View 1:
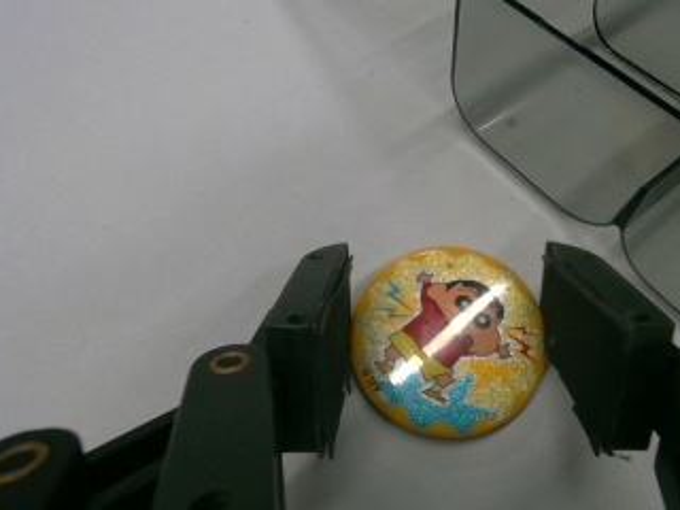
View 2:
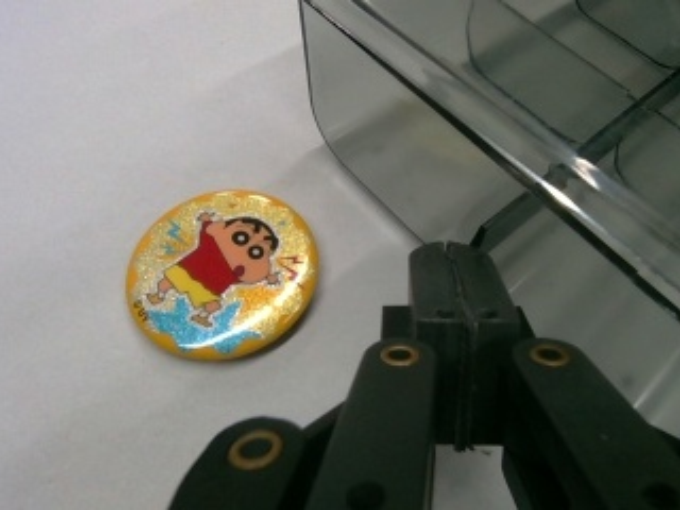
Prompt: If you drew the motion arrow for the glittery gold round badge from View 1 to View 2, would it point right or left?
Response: left

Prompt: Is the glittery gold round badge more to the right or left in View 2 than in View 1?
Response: left

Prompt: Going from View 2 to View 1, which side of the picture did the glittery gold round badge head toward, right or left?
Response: right

